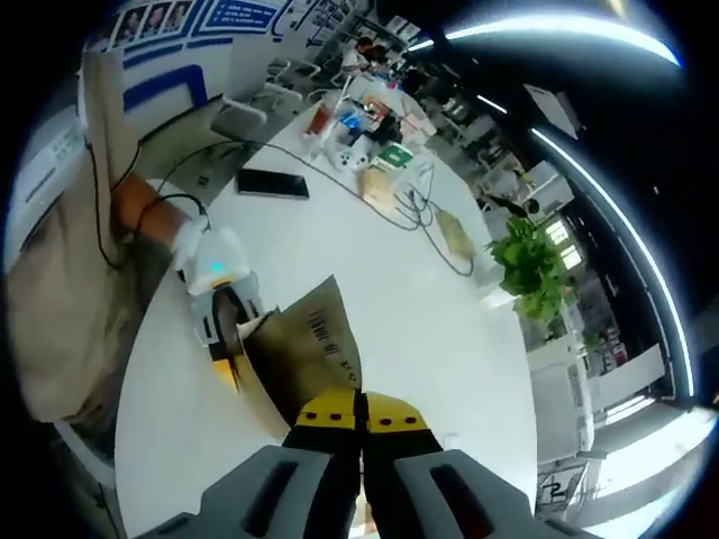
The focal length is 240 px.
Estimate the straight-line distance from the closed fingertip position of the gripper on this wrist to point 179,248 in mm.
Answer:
215

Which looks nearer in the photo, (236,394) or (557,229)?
(236,394)

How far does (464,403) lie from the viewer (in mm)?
480

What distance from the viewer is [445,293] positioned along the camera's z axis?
650 millimetres

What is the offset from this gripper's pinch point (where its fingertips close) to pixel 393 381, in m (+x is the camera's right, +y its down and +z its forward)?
(0.032, 0.136, 0.277)

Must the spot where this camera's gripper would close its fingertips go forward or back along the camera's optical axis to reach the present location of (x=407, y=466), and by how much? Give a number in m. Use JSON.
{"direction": "back", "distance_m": 0.075}

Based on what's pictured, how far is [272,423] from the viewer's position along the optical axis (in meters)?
0.251

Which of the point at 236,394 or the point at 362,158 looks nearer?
the point at 236,394

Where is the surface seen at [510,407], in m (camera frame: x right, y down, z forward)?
(0.456, 0.426, 0.591)

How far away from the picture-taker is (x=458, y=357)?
54.8cm

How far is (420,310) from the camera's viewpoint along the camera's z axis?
0.547m

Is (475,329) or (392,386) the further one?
(475,329)

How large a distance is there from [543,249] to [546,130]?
4752mm

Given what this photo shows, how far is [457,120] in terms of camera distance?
4861 millimetres

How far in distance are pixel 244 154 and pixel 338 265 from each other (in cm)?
154.4

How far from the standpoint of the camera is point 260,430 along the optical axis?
237 millimetres

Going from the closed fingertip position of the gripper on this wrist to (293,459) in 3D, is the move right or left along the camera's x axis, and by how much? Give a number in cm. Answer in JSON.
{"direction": "left", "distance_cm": 3.3}

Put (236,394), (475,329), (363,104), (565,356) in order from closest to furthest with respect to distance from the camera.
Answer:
(236,394) → (475,329) → (363,104) → (565,356)

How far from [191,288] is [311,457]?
0.222m

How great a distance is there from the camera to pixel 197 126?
1.303 metres

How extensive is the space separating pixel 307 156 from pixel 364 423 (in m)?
0.656

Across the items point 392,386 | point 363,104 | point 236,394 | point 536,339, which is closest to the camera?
point 236,394

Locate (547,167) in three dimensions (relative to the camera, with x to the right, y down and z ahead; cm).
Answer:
(395.2, -241.1, 381.6)

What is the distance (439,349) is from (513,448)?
0.478 meters

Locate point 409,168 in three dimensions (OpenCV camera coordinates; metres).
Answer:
(0.178, -0.484, 0.995)

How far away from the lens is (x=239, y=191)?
0.391 m

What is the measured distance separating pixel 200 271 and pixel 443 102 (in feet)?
21.506
